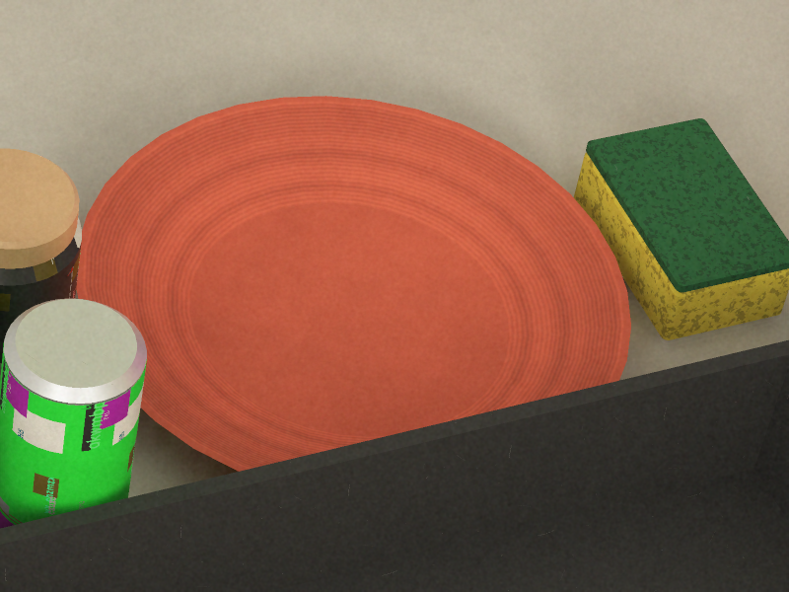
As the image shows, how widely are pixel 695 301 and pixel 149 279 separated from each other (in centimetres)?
23.8

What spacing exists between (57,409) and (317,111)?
1.073ft

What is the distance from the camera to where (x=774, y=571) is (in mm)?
1369

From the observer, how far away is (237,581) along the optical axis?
1308 millimetres

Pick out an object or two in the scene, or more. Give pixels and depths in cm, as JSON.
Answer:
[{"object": "sponge", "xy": [684, 228], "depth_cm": 145.4}, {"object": "plate", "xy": [346, 277], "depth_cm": 145.0}]

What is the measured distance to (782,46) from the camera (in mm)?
1609

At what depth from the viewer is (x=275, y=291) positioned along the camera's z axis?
4.717ft

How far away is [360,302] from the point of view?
1.441 metres

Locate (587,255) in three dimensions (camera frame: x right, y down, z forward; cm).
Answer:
(8.5, -1.8, 146.0)

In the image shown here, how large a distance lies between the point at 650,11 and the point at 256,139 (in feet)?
0.774

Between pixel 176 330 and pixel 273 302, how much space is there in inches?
1.91

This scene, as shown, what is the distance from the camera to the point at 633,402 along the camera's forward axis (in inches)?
52.50

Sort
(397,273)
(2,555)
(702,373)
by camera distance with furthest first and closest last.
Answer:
(397,273) → (702,373) → (2,555)

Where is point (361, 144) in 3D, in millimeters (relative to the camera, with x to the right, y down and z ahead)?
(-15, -68, 1496)

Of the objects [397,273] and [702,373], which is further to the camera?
[397,273]

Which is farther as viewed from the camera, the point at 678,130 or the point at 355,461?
the point at 678,130

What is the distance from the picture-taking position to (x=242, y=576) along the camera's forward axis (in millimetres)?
1307

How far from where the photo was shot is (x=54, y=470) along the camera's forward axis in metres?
1.233
